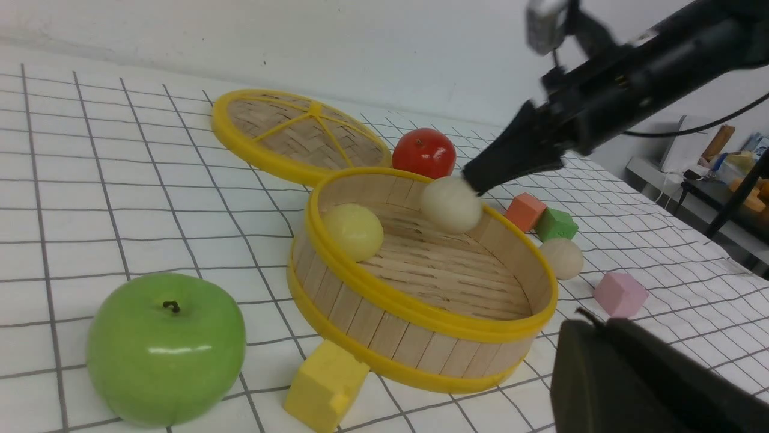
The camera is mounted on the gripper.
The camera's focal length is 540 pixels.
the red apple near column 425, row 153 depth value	0.63 m.
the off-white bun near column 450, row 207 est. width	0.06 m.
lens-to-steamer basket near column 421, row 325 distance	0.36 m.
